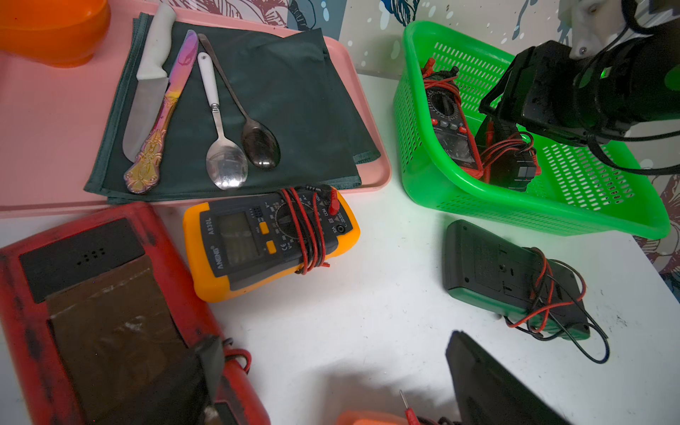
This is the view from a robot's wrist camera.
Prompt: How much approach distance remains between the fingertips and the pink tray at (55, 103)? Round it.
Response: around 18 cm

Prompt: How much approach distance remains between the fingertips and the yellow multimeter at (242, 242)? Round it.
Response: around 9 cm

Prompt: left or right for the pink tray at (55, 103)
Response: left

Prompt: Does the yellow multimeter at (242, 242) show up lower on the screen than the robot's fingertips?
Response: no

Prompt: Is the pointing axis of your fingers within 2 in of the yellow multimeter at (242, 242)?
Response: no

